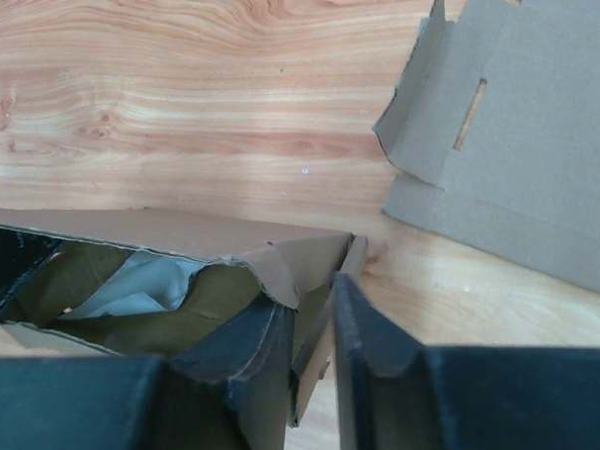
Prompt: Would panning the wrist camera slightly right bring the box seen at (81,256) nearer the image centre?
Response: no

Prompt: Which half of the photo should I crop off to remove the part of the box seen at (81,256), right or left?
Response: left

